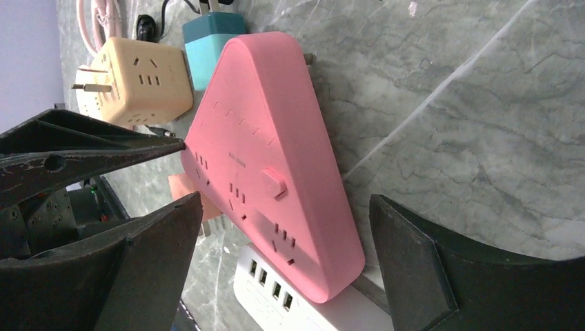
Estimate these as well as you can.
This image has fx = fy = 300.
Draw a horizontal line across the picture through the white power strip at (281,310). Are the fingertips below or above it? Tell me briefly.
The fingertips appear above the white power strip at (281,310) in the picture.
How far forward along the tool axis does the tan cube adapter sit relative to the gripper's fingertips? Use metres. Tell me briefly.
About 0.104 meters.
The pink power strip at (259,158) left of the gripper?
Yep.
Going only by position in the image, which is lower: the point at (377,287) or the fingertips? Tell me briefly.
In the image, the point at (377,287) appears lower than the fingertips.
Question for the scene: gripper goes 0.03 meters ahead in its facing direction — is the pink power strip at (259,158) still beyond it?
Nope.
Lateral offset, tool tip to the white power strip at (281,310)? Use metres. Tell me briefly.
Best guess: 0.004 meters left.
